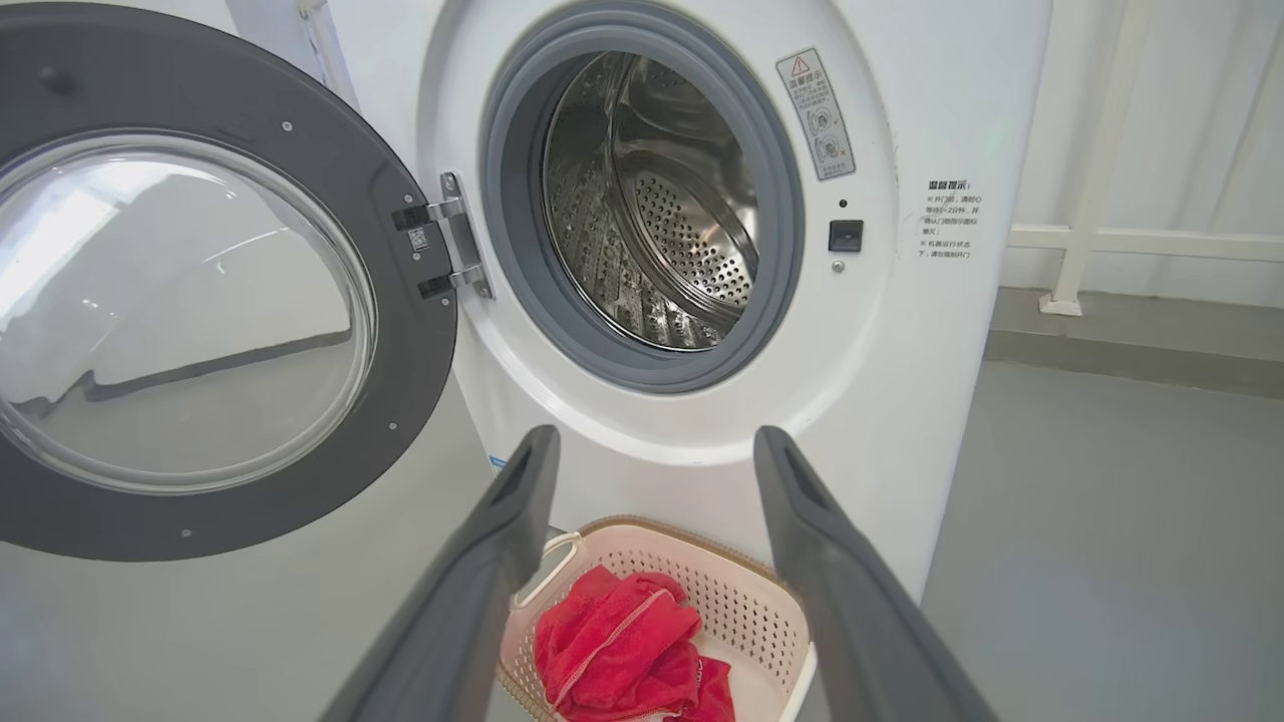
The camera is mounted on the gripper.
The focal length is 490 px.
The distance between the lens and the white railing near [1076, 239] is 33 in.
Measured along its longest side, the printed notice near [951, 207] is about 2 in.
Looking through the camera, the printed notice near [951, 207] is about 11 in away.
